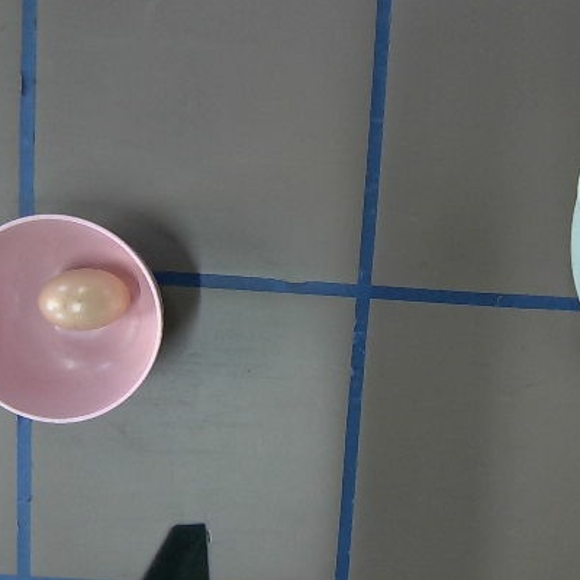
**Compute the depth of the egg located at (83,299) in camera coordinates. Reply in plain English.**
Relative to the camera, the egg located at (83,299) sits at a depth of 44.2 cm.

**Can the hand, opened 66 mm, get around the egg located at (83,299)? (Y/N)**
Y.

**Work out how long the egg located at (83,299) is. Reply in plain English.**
The true length of the egg located at (83,299), not its pixel size, is 5.8 cm.

